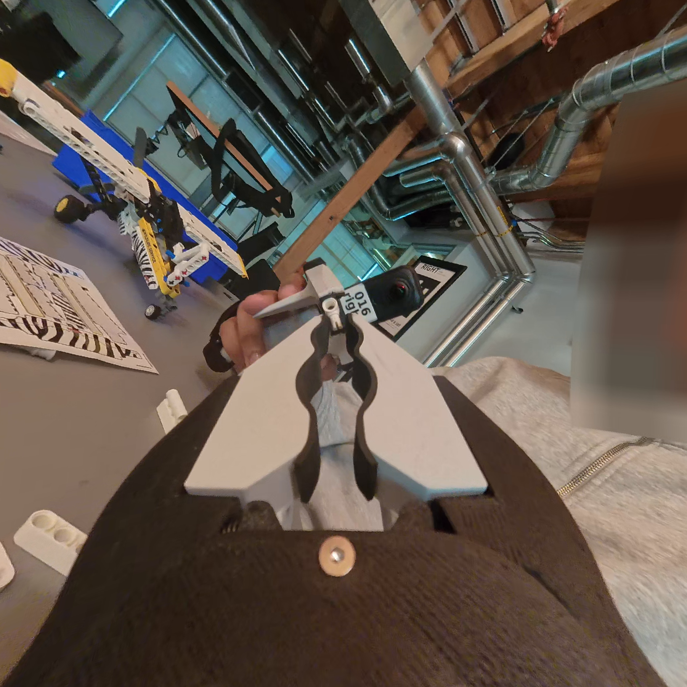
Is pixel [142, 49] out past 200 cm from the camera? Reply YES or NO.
YES

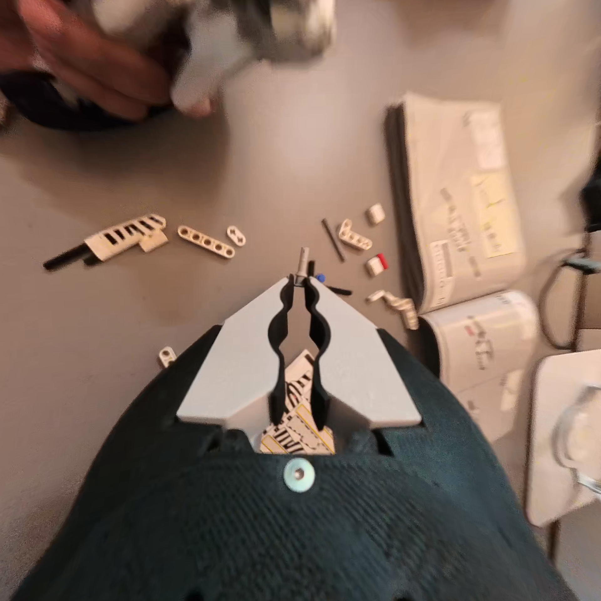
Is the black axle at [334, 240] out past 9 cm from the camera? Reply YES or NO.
YES

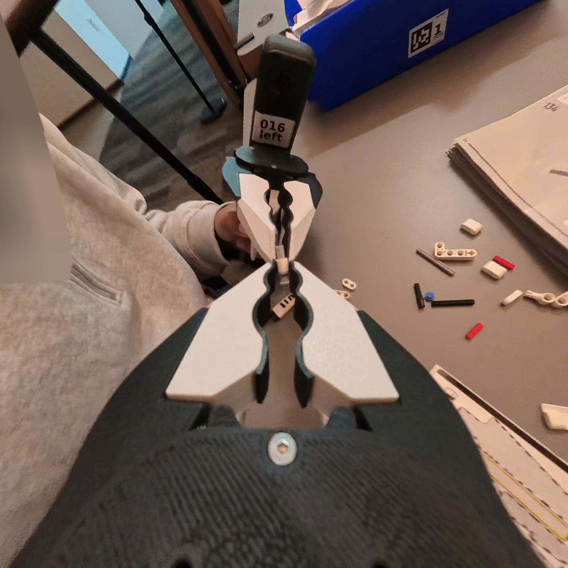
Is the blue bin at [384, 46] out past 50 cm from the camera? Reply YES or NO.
NO

